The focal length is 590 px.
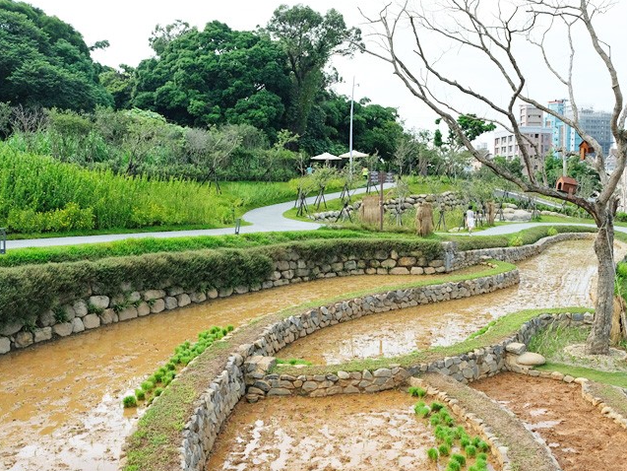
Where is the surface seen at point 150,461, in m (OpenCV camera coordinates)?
(-1.58, 2.21, 5.84)

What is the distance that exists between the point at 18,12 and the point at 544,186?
46631 millimetres

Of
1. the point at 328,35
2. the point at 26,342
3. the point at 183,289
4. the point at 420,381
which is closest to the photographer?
the point at 420,381

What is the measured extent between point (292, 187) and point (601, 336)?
1044 inches

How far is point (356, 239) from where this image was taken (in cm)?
1906

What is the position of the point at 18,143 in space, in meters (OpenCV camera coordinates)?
(-10.82, -3.37, 23.20)

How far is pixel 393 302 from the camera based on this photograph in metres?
14.5

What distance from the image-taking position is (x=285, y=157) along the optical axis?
4072cm

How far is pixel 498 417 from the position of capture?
7297 mm

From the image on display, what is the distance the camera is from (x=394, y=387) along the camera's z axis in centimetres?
902

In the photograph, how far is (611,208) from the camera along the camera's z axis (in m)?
10.1

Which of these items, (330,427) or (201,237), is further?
(201,237)

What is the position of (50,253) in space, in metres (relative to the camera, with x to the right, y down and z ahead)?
(-5.40, 0.40, 12.85)

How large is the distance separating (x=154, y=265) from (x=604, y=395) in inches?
377

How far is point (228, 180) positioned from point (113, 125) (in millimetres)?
6712

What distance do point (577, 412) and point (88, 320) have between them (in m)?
9.22

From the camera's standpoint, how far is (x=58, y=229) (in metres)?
16.3

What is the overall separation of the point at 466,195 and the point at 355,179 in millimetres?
6940

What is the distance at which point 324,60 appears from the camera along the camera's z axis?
5156cm

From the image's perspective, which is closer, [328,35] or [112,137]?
[112,137]

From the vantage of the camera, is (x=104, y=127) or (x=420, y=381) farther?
(x=104, y=127)

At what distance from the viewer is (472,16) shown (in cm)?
1015

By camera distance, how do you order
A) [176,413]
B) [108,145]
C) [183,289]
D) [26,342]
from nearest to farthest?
[176,413]
[26,342]
[183,289]
[108,145]
